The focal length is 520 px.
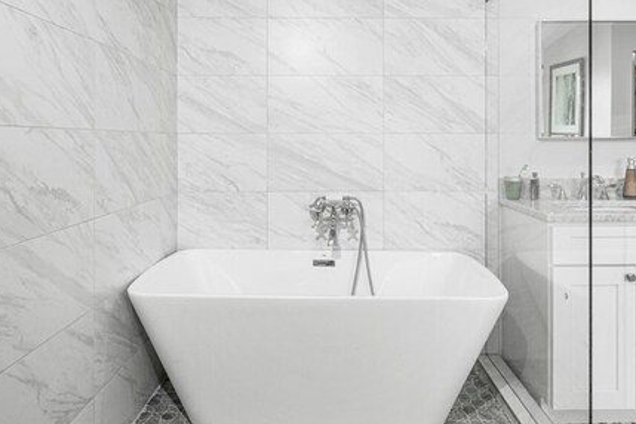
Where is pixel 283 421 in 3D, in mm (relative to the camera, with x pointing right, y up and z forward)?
(-130, -822, 2129)

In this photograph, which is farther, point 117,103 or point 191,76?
point 191,76

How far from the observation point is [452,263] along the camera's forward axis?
2537mm

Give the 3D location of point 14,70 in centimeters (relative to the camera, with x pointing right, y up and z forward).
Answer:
(-82, 39, 143)

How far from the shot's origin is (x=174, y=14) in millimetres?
2679

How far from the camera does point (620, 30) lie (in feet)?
7.85

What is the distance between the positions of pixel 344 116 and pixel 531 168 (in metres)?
1.01

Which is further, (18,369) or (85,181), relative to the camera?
(85,181)

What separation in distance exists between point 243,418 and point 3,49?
155cm

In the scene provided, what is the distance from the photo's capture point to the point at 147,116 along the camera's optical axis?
2358 millimetres

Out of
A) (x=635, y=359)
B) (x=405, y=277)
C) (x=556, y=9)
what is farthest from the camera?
(x=405, y=277)

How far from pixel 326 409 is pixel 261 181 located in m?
1.22

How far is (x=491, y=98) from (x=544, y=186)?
0.75 m

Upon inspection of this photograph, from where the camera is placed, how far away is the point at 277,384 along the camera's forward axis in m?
2.04

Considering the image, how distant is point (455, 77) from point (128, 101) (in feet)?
5.33

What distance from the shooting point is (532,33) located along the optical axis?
2016 mm

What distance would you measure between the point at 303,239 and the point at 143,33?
4.20 ft

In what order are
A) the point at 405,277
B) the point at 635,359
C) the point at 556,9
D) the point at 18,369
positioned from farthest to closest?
1. the point at 405,277
2. the point at 635,359
3. the point at 556,9
4. the point at 18,369

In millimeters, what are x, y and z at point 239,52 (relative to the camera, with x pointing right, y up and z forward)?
(-415, 848, 2722)

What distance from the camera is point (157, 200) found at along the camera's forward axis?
253 cm

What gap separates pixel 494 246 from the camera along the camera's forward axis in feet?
8.77

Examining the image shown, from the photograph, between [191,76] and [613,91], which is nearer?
[613,91]

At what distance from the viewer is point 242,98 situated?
2750 millimetres
